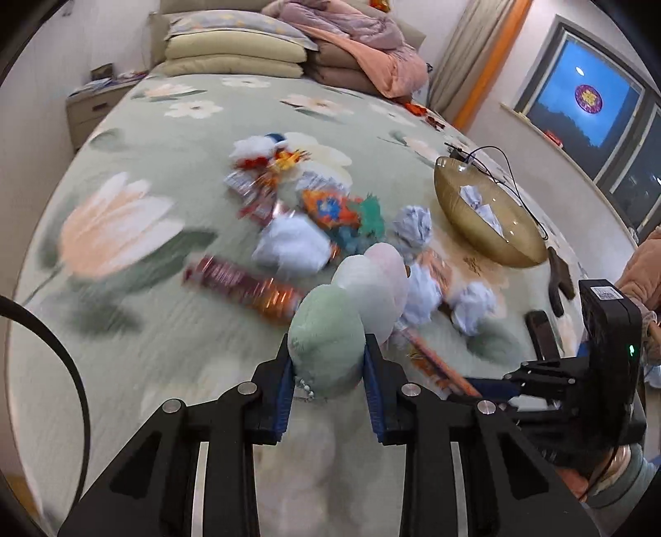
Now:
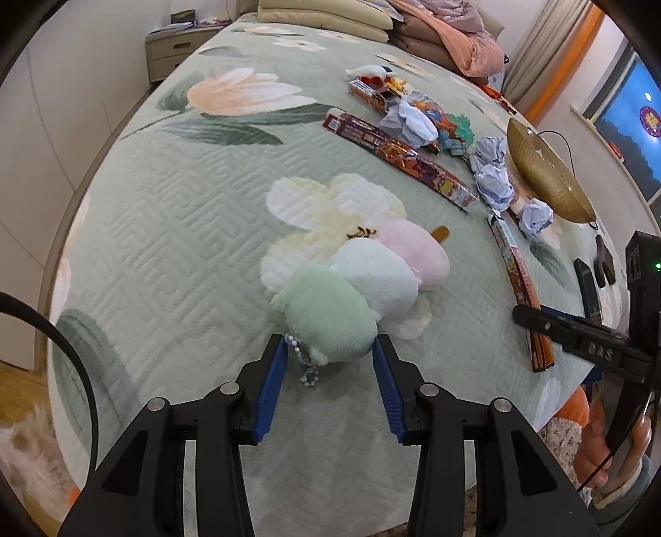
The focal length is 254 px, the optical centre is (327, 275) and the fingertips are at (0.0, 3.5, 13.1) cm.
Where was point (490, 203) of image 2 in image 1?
[414, 323]
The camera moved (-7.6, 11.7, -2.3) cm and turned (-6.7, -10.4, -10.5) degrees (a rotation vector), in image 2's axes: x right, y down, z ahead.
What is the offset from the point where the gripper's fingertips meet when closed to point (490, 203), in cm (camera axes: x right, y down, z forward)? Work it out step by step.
Match in image 1: (414, 323)
Lens distortion: too large to triangulate
Estimated depth: about 23.9 cm
Right of the camera: about 18.7 cm
Down from the camera: about -8.3 cm
Offset = (right, down, depth) - fingertips = (18.7, -8.3, 23.9) - (0.0, 3.5, 13.1) = (18.7, -11.8, 10.8) cm
If I closed now, would that point be between the fingertips? no
